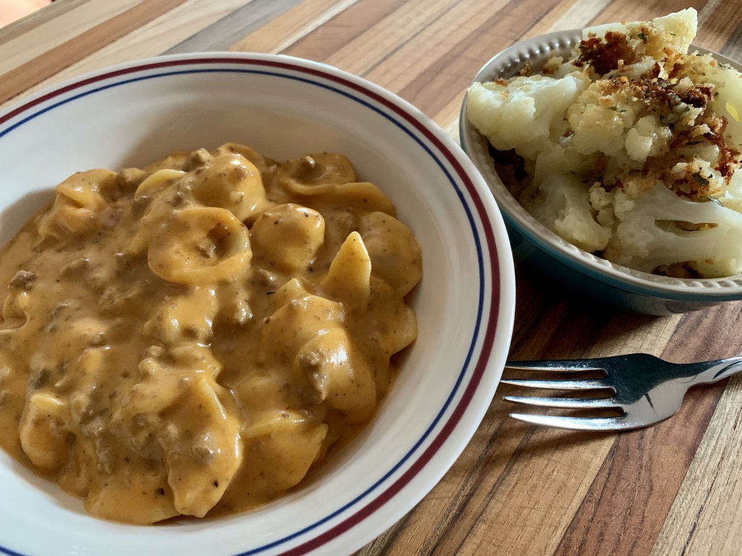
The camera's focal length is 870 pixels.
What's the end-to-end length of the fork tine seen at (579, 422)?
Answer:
1.9 inches
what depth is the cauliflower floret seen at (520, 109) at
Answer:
13.1 inches
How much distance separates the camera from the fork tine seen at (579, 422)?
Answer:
12.1 inches
